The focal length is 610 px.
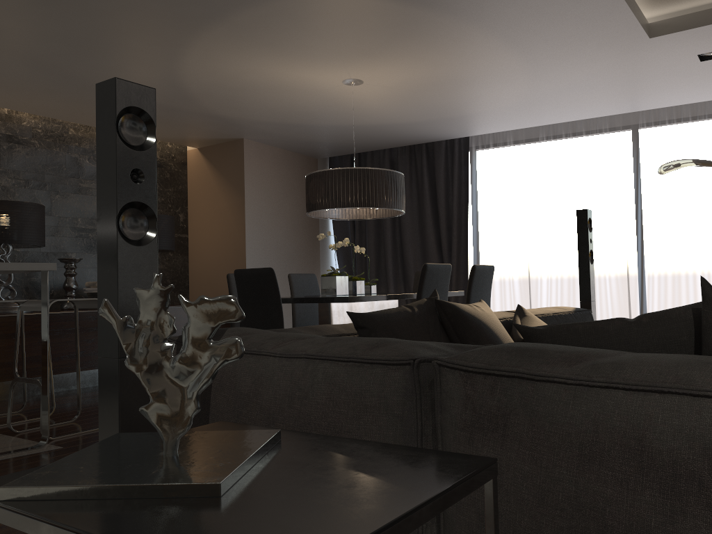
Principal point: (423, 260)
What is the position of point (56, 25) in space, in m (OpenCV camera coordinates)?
(-2.28, -1.46, 3.80)

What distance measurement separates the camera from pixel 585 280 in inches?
151

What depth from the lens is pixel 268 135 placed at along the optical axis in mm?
6680

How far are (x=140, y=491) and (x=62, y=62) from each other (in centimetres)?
460

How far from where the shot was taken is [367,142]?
7.10 meters

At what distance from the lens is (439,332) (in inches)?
88.1

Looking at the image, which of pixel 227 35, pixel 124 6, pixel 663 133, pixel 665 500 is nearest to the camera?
pixel 665 500

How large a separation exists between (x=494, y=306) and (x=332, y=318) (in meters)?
3.08

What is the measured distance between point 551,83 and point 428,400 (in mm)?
4490

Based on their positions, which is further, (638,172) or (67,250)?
(638,172)

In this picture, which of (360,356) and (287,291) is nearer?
(360,356)

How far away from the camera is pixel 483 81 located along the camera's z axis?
16.7 feet

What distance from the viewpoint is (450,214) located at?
7.43 m

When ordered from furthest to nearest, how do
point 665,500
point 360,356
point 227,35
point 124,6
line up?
point 227,35 → point 124,6 → point 360,356 → point 665,500

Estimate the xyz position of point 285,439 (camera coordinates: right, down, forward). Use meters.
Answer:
(-0.24, 0.30, 1.04)

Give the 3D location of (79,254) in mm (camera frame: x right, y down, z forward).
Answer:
(-3438, -61, 6120)

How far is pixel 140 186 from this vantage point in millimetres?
1303

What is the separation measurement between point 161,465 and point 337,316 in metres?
3.77

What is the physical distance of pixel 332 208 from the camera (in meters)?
4.60

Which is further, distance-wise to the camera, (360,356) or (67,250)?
(67,250)

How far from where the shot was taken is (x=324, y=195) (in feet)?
15.2

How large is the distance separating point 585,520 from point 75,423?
13.0ft

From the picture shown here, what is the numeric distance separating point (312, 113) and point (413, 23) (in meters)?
2.19
